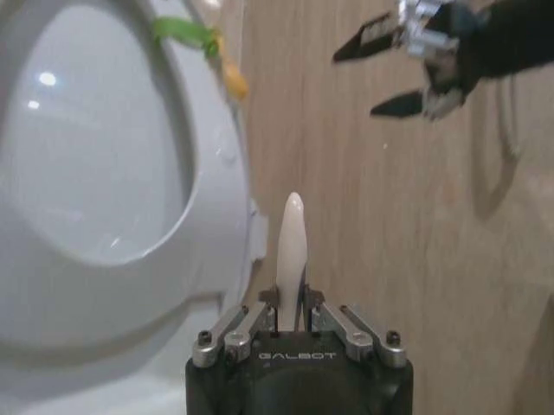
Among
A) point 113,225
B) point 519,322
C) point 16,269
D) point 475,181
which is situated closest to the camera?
point 16,269

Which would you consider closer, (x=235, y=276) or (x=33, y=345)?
(x=33, y=345)

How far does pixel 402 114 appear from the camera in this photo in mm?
344

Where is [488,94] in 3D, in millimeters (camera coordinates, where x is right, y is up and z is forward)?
(387, 164, 515)

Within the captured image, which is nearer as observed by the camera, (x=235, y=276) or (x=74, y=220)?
(x=74, y=220)

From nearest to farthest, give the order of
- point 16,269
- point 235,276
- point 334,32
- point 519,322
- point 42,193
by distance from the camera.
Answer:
point 16,269
point 42,193
point 235,276
point 519,322
point 334,32

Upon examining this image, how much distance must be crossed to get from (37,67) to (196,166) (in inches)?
7.83

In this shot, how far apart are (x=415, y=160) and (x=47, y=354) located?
2.076 ft

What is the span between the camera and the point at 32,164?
0.985ft

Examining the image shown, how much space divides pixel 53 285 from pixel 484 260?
623mm

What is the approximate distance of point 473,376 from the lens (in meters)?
0.491

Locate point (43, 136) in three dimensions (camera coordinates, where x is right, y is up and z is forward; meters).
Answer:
(-0.270, 0.065, 0.316)

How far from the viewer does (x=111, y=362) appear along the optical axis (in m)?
0.314

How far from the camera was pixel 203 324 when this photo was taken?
14.95 inches

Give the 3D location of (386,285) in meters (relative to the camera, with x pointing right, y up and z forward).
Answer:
(0.229, -0.119, 0.605)

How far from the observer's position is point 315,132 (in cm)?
76.2

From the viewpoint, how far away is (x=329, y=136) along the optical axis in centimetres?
73.5

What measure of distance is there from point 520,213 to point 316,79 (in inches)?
20.41

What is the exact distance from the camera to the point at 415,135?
59.6 centimetres

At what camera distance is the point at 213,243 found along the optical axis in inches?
14.91

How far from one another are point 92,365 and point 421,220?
574mm

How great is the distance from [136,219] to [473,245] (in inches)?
22.26
